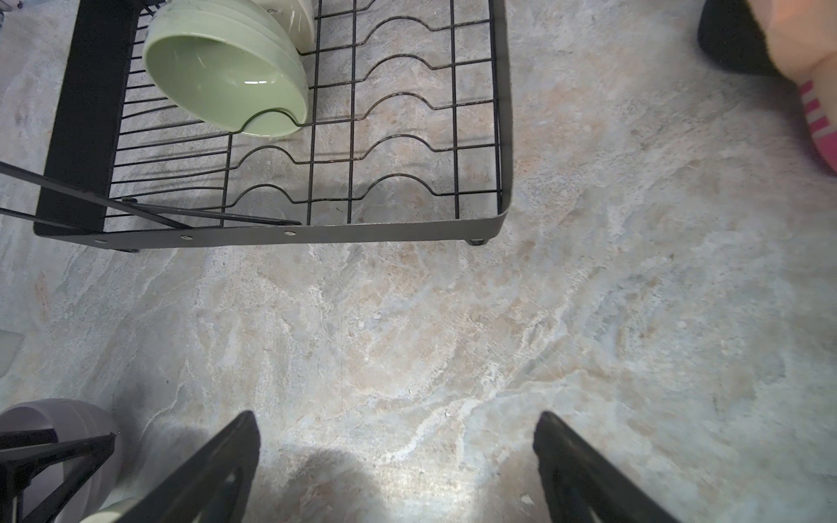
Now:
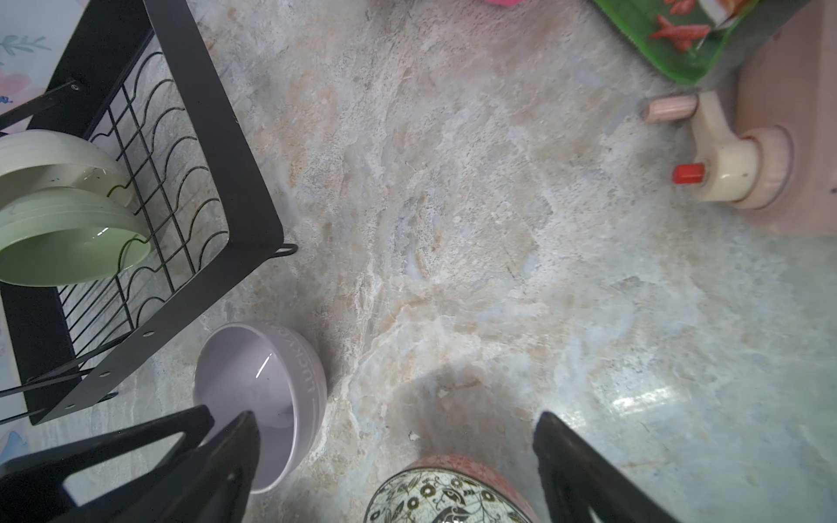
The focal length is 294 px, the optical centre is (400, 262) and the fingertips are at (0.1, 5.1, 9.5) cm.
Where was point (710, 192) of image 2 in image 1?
out of view
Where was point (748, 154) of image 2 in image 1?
out of view
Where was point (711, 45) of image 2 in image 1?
out of view
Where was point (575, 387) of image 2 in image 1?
out of view
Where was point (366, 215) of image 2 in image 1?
[580, 261]
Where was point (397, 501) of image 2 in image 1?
out of view
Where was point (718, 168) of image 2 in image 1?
out of view
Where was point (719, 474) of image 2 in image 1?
out of view
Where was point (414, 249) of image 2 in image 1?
[620, 323]
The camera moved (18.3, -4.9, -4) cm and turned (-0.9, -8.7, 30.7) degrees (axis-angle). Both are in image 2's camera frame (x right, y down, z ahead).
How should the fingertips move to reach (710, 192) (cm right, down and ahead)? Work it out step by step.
Match in image 1: out of view, so can't triangulate
Estimated depth ≈ 14.0 cm
Right of the camera ≈ 14.9 cm
Down from the camera ≈ -3.1 cm
From the fingertips = (right, down, depth) − fingertips = (14.9, -3.1, 14.0) − (0.1, 5.1, 9.5) = (14.8, -8.2, 4.5) cm
Between the fingers? no
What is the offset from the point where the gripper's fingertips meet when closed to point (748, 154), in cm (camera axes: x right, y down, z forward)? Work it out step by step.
Match in image 1: out of view, so can't triangulate
Estimated depth ≈ 12.8 cm
Right of the camera ≈ 15.2 cm
Down from the camera ≈ -4.4 cm
From the fingertips = (right, down, depth) − fingertips = (15.2, -4.4, 12.8) − (0.1, 5.1, 9.5) = (15.1, -9.5, 3.3) cm
Between the fingers? no
